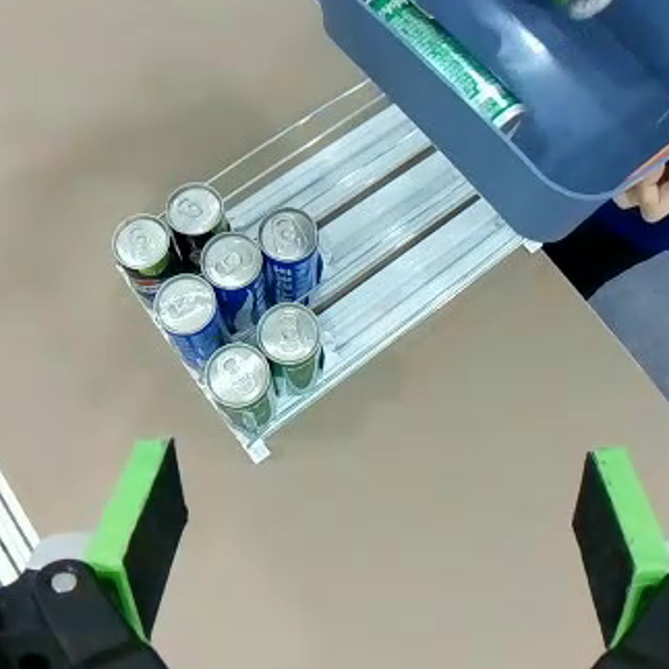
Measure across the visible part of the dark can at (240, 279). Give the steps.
Actual span ≈ 4.3 cm
Edges: (216, 290), (263, 269)
Span in the image = √((263 - 216)² + (290 - 269)²) = 51 px
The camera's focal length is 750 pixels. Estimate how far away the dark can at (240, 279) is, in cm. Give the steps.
Depth = focal length · actual span / span in the image = 750 · 4.3 / 51 = 63.2 cm
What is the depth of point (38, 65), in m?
0.841
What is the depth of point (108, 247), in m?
0.759
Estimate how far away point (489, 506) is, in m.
0.685
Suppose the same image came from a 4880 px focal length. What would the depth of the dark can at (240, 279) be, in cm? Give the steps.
Depth = focal length · actual span / span in the image = 4880 · 4.3 / 51 = 411.5 cm
